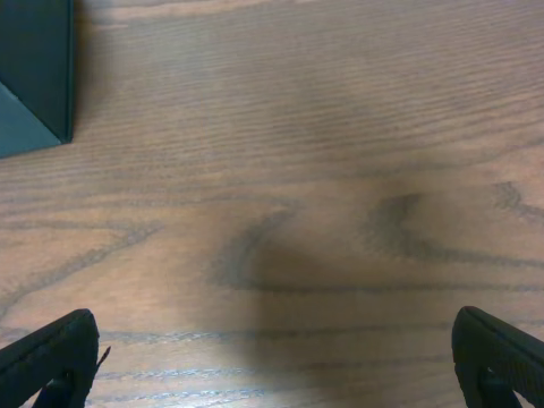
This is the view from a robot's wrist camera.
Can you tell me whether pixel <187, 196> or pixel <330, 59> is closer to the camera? Pixel <187, 196>.
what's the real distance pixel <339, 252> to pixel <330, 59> ~14.5 cm.
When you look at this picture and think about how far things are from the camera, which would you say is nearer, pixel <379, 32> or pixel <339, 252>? Pixel <339, 252>.
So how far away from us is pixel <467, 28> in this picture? ~27.2 cm.
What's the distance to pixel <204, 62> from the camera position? ~27.5 cm.
